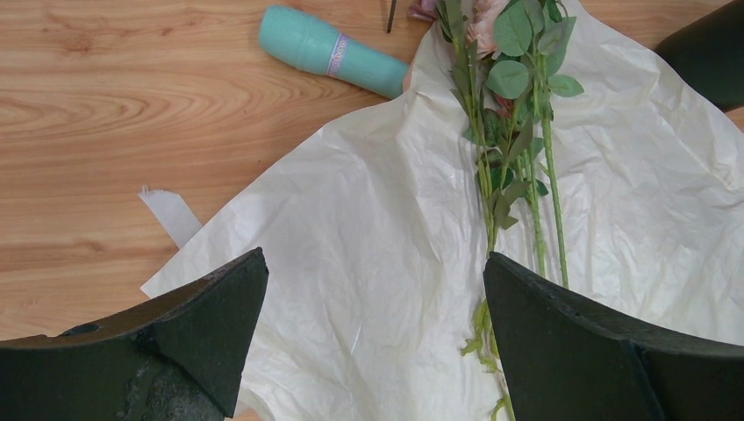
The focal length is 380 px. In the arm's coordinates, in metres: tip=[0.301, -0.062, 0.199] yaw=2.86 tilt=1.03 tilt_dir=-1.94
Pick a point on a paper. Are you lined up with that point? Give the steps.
Paper: at (360, 217)
Spot straight below the gripper: (345, 261)
Offset right in the image ≈ 0.009 m
Offset up in the image ≈ 0.034 m
Image right, in the arm's axes = (cos(yaw), sin(yaw)) = (cos(2.86), sin(2.86)) = (-0.961, 0.278)
Image up, in the arm's axes = (-sin(yaw), cos(yaw)) = (-0.278, -0.961)
Move = offset right × image right + offset up × image up = 0.009 × (-0.961, 0.278) + 0.034 × (-0.278, -0.961) = (-0.018, -0.030) m
New position = tip + move = (0.301, -0.062) + (-0.018, -0.030) = (0.283, -0.092) m
Distance to move = √((-0.018)² + (-0.030)²) = 0.035 m
Lined up (within 0.02 m)? 0.035 ≥ 0.02, so no
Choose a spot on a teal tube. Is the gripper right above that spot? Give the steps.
Teal tube: at (298, 39)
Spot straight below the gripper: (345, 261)
Offset right in the image ≈ -0.044 m
Offset up in the image ≈ 0.178 m
Image right, in the arm's axes = (cos(yaw), sin(yaw)) = (cos(2.86), sin(2.86)) = (-0.961, 0.278)
Image up, in the arm's axes = (-sin(yaw), cos(yaw)) = (-0.278, -0.961)
Move = offset right × image right + offset up × image up = -0.044 × (-0.961, 0.278) + 0.178 × (-0.278, -0.961) = (-0.007, -0.183) m
New position = tip + move = (0.301, -0.062) + (-0.007, -0.183) = (0.294, -0.245) m
Distance to move = √((-0.007)² + (-0.183)²) = 0.183 m
Lined up (within 0.02 m)? 0.183 ≥ 0.02, so no
